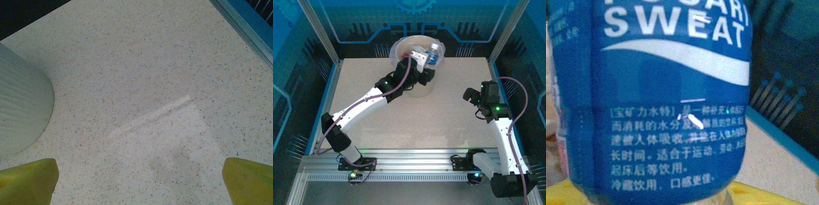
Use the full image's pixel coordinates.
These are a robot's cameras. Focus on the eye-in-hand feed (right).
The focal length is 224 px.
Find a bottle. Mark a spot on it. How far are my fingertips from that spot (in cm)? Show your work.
Where the fingertips would meet: at (659, 188), depth ≈ 9.3 cm
Bottle: at (656, 84), depth ≈ 5.5 cm
Ahead = object depth − fingertip depth = 5.5 − 9.3 = -3.8 cm
Right of the fingertips ≈ -0.1 cm
Down from the fingertips ≈ -4.0 cm
Total distance = √(ahead² + right² + down²) = √((-3.8)² + (-0.1)² + (-4.0)²) = 5.5 cm
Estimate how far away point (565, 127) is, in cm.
6.2
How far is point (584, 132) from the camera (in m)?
0.06
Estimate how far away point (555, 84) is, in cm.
6.2
